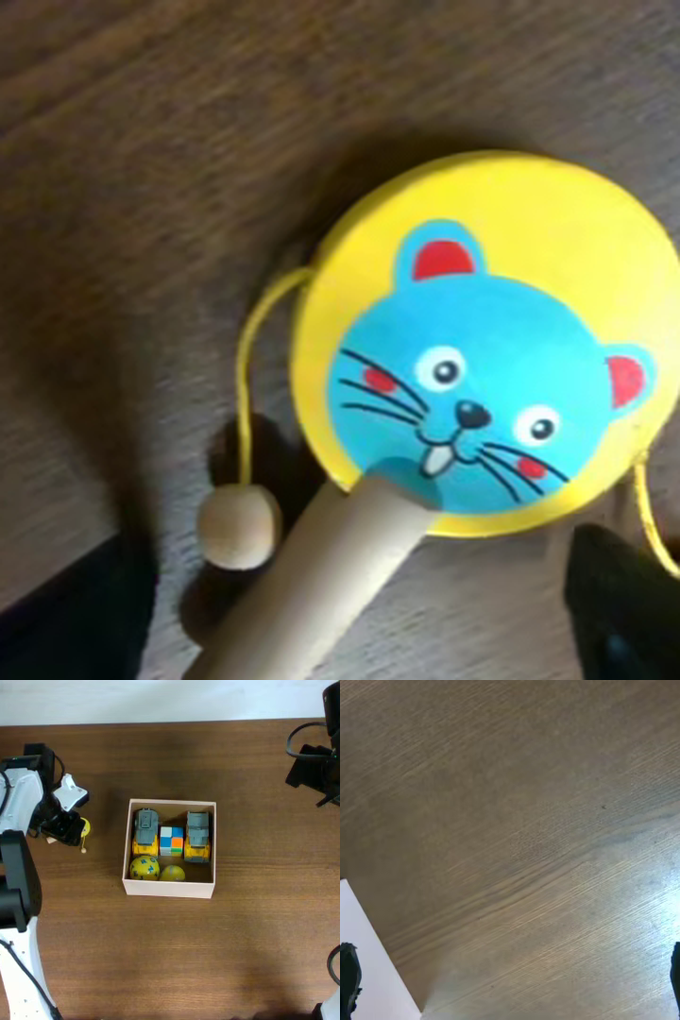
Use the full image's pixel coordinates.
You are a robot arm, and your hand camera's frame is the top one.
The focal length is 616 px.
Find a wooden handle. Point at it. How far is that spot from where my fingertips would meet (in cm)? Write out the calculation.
Where the fingertips would meet: pixel (357, 558), depth ≈ 9.5 cm
Wooden handle: pixel (327, 575), depth ≈ 8.2 cm
Ahead = object depth − fingertip depth = 8.2 − 9.5 = -1.3 cm
Right of the fingertips ≈ -0.4 cm
Down from the fingertips ≈ -0.2 cm
Total distance = √(ahead² + right² + down²) = √((-1.3)² + (-0.4)² + (-0.2)²) = 1.4 cm
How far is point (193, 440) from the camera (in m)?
0.089
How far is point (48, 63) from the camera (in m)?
0.067
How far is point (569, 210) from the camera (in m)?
0.069
